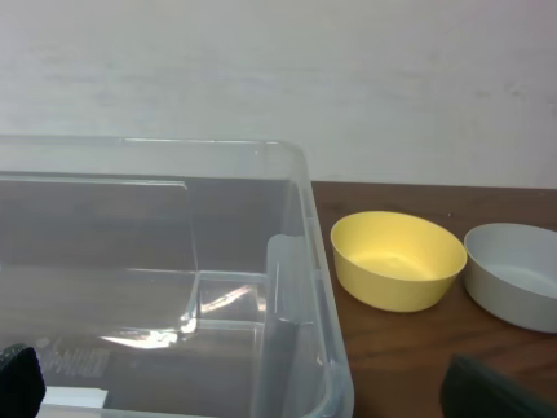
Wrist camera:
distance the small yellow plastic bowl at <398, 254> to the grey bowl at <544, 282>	5.3 inches.
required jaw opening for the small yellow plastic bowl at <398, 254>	4.6 inches.
